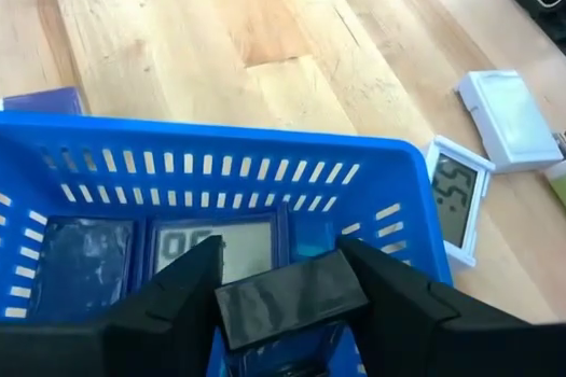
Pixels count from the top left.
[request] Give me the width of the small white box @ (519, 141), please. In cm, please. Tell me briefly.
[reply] About 3.8 cm, judging by the image.
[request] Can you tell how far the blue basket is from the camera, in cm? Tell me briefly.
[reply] 12.0 cm or so.
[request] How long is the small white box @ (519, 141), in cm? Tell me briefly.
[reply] I'd say 6.4 cm.
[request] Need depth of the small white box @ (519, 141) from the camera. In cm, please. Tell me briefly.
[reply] Looks like 19.1 cm.
